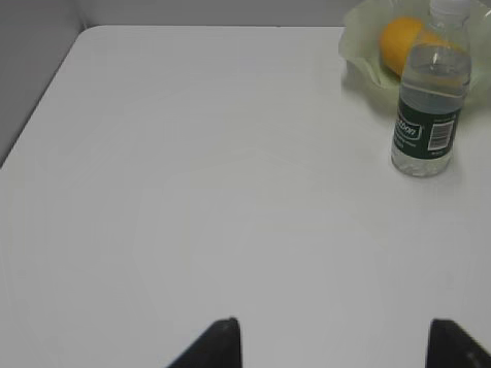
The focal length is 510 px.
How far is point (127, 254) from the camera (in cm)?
43.0
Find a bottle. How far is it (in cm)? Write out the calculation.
Location: (437, 70)
Edge pixels: (402, 73), (467, 90)
Size in pixels = √((467 − 402)² + (90 − 73)²) = 67 px
True size ≈ 5.7 cm
Depth = focal length × true size / size in pixels = 510 × 5.7 / 67 = 43.4 cm
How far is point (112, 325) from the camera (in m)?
0.386
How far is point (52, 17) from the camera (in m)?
0.602
